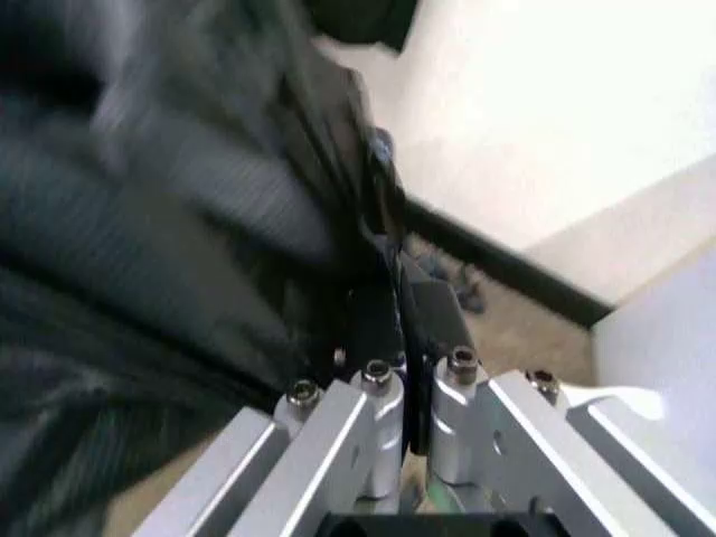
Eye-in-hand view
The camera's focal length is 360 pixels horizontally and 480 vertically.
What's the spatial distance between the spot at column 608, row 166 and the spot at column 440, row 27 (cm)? They're about 21.1 centimeters apart.
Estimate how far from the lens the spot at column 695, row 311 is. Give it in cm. About 39.6 centimeters from the camera.
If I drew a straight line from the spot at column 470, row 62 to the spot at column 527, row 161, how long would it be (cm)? Approximately 11.3 centimeters.
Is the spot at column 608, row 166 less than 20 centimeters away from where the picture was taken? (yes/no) No
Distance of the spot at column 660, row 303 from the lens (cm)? That's 44.1 centimeters.
